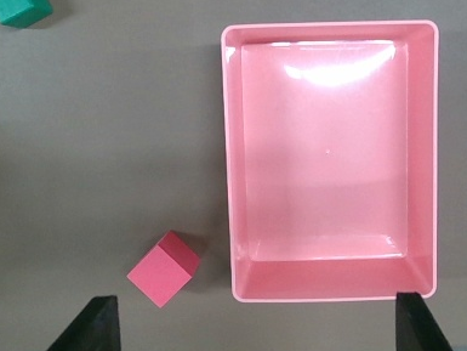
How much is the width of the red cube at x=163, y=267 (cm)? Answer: It's about 8.0 centimetres across.
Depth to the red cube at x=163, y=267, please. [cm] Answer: The camera is 58.6 centimetres from the red cube at x=163, y=267.
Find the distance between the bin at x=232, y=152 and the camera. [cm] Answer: It's about 54.7 centimetres away.
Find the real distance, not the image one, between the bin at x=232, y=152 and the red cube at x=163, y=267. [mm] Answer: Best guess: 177 millimetres.
